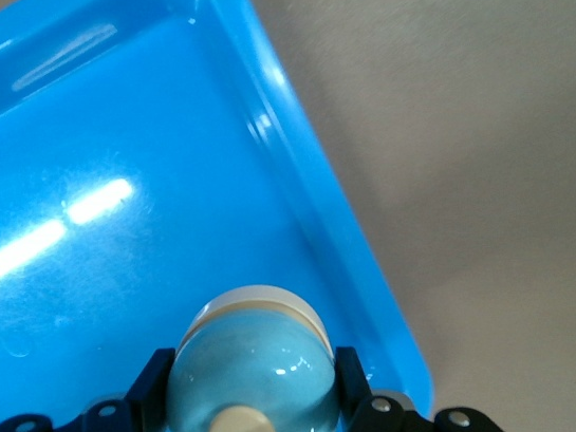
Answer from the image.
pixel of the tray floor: (98, 225)
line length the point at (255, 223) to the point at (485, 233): 0.120 metres
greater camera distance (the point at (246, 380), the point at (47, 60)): The point at (47, 60)
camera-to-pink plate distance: Not in this picture
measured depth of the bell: 0.121 metres
